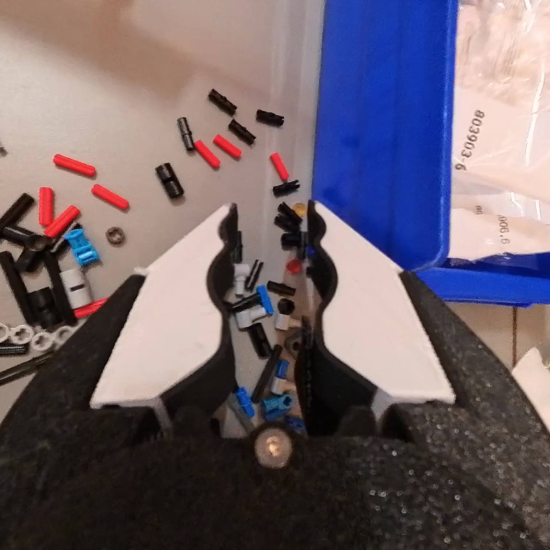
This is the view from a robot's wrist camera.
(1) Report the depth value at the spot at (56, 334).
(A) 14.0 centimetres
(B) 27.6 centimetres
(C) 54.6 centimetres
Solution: (A)
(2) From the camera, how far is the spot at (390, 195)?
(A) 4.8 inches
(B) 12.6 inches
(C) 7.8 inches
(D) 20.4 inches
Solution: (A)
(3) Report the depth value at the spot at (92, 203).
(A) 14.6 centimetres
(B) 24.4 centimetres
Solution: (A)
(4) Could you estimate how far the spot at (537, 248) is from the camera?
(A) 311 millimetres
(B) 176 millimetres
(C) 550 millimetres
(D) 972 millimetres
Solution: (B)
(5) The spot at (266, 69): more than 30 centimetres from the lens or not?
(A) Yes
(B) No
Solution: (B)
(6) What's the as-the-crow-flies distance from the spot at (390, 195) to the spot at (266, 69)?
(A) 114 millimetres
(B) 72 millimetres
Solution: (A)
